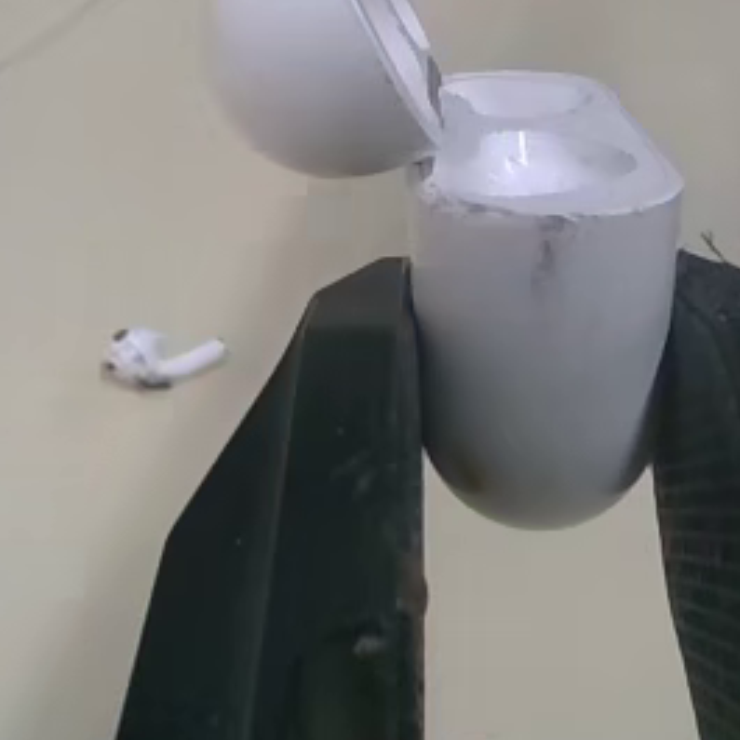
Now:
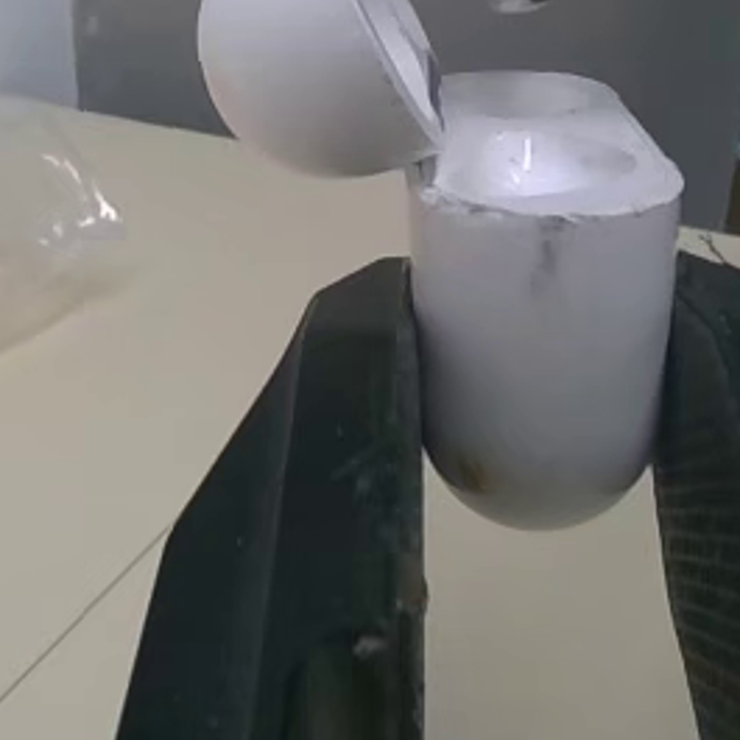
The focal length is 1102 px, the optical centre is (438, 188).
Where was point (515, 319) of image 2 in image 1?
moved
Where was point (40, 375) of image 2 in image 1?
out of view
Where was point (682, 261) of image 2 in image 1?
on the gripper
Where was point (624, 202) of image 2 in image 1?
moved
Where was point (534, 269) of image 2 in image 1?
moved
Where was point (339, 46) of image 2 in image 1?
moved
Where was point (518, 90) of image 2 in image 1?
moved
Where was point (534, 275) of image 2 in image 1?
moved
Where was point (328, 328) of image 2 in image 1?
on the gripper
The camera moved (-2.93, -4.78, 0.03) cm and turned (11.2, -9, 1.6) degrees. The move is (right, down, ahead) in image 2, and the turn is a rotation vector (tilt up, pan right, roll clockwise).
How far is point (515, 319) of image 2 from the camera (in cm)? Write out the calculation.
Match in image 1: it moved, so can't triangulate
Depth by eye ~ 7.7 cm
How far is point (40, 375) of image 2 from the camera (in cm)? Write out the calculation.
Match in image 1: out of view, so can't triangulate
Depth by eye ~ 44.3 cm
